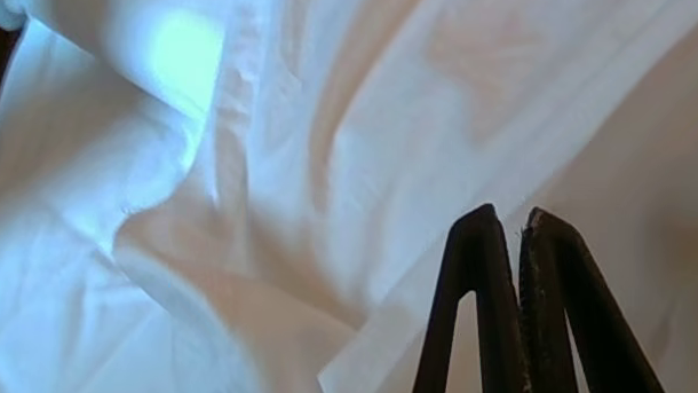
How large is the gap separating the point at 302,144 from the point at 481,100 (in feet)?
0.296

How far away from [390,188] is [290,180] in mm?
58

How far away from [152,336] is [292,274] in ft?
0.671

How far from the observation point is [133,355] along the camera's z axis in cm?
48.8

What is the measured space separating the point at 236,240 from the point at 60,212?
1.057ft

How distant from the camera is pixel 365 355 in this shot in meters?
0.267

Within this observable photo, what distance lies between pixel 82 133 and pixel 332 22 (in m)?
0.355

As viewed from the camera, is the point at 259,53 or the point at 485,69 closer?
the point at 485,69

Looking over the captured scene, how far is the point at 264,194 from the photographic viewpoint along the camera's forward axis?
0.347 metres

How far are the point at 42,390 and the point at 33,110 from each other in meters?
0.286

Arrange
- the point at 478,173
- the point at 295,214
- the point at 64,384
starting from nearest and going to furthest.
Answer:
the point at 478,173 → the point at 295,214 → the point at 64,384

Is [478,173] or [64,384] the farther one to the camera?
[64,384]

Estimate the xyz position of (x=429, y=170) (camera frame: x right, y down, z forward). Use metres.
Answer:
(0.033, -0.010, 0.294)

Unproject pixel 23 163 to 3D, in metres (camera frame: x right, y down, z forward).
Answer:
(-0.266, -0.025, 0.667)

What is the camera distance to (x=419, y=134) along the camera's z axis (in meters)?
0.310

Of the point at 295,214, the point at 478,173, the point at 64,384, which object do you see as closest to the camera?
the point at 478,173

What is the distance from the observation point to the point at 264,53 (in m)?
0.391

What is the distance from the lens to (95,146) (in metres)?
0.644

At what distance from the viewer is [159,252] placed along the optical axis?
1.047ft

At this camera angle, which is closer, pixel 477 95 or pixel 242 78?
pixel 477 95

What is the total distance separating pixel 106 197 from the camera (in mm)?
601

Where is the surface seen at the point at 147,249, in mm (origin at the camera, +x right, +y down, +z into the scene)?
(-81, 22, 319)

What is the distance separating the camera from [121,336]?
1.648 feet
